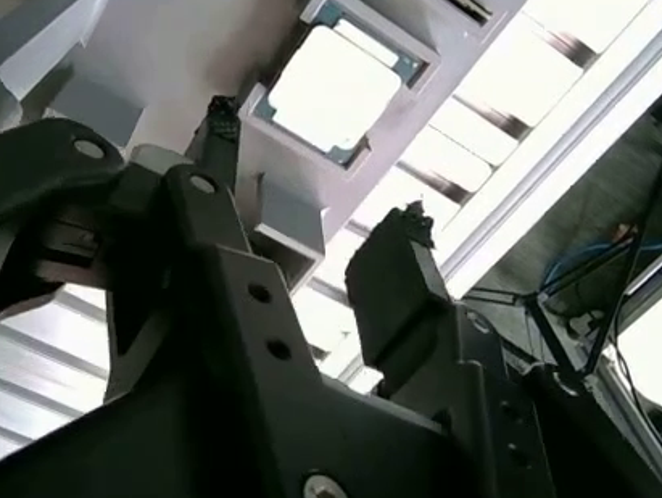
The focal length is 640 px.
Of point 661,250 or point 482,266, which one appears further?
point 661,250

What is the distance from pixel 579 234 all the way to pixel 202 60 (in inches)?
49.89

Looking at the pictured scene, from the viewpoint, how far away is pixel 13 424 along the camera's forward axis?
0.380 m

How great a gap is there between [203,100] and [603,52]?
17.1cm

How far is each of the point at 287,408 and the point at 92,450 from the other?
0.069 feet

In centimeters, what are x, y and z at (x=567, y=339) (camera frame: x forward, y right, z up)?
(145.7, 51.1, -19.6)

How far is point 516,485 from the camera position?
8.1cm

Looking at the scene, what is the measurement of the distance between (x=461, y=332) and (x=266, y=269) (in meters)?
0.043

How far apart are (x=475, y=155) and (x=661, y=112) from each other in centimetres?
106.8

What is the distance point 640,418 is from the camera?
1173 millimetres

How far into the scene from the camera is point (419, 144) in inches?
11.69

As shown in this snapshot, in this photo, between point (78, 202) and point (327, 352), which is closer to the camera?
point (78, 202)

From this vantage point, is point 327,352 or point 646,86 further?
point 327,352

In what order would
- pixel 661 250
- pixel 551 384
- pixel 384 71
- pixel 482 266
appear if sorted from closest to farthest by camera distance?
pixel 551 384
pixel 384 71
pixel 482 266
pixel 661 250

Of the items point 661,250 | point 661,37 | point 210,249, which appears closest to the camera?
point 210,249

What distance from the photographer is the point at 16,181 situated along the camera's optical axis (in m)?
0.088

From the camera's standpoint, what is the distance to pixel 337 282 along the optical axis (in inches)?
13.32

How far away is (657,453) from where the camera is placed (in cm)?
114.9

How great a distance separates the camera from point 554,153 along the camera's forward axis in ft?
1.011

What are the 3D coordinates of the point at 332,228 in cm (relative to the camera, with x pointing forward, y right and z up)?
(31.1, 0.0, 1.0)

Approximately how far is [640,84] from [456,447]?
0.252m

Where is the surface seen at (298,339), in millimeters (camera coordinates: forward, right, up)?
(83, -4, -12)

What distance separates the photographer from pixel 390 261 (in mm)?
145
